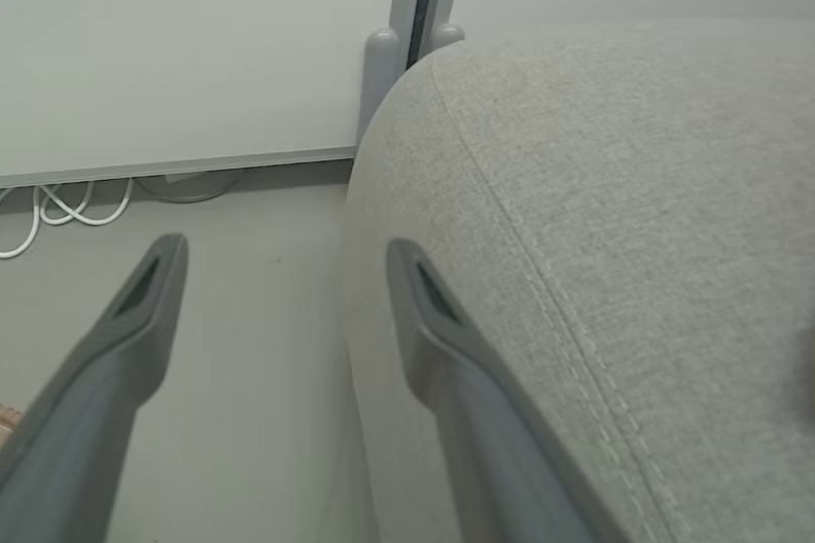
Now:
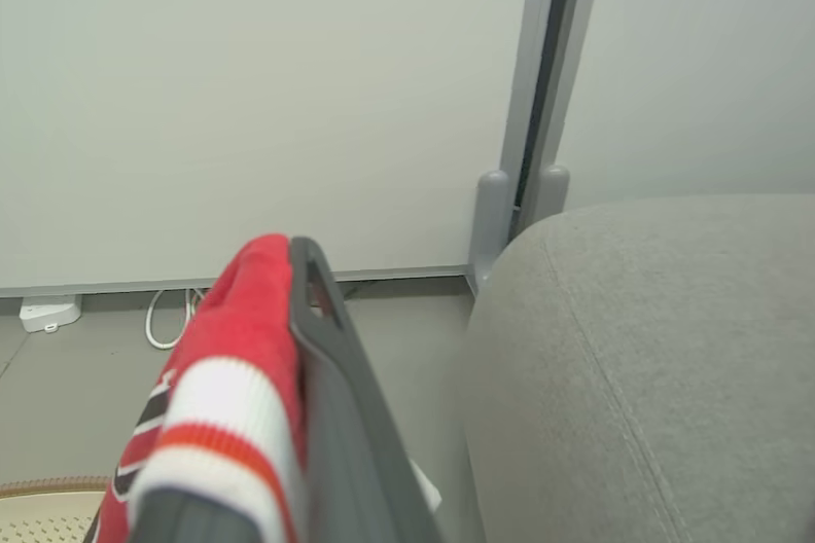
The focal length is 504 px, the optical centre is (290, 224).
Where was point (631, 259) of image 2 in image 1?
[534, 72]
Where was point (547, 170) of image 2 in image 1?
[441, 29]
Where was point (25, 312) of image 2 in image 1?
out of view
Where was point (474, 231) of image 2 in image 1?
[362, 103]
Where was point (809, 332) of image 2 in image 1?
[756, 134]
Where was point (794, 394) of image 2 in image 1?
[750, 202]
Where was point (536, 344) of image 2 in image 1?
[416, 184]
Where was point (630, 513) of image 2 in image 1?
[535, 377]
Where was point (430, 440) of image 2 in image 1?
[313, 335]
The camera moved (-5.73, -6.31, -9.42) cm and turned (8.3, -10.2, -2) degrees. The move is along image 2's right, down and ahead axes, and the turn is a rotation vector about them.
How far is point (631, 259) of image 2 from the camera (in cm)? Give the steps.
In image 1: (534, 72)
Lens distortion: small
Without the rotation = (534, 72) rotated by (-8.3, 10.2, 2) degrees = (650, 148)
Parallax in y = 148 − 259 = -111 px
Pixels from centre = 148 − 224 = -76 px
Depth = (focal length × move down − pixels from centre × move ahead) ÷ parallax = (504 × (-6.31) − (-76) × (-9.42)) ÷ (-111) = (-3180.24 − 715.92) ÷ (-111) = -3896.16 ÷ (-111) = 35.1 cm
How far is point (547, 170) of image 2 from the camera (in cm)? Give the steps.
In image 1: (441, 29)
Lens distortion: small
Without the rotation = (441, 29) rotated by (-8.3, 10.2, 2) degrees = (542, 105)
Parallax in y = 105 − 170 = -65 px
Pixels from centre = 105 − 224 = -119 px
Depth = (focal length × move down − pixels from centre × move ahead) ÷ parallax = (504 × (-6.31) − (-119) × (-9.42)) ÷ (-65) = (-3180.24 − 1120.98) ÷ (-65) = -4301.22 ÷ (-65) = 66.2 cm
